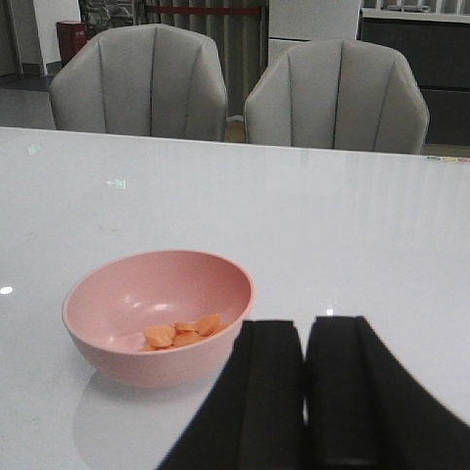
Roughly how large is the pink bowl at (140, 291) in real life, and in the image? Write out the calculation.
Actual size ≈ 12.2 cm
Edge pixels: (63, 318), (245, 318)
Apparent size = 245 − 63 = 182 px
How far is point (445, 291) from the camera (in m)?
0.491
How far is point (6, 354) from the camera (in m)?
0.375
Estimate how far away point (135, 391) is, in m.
0.348
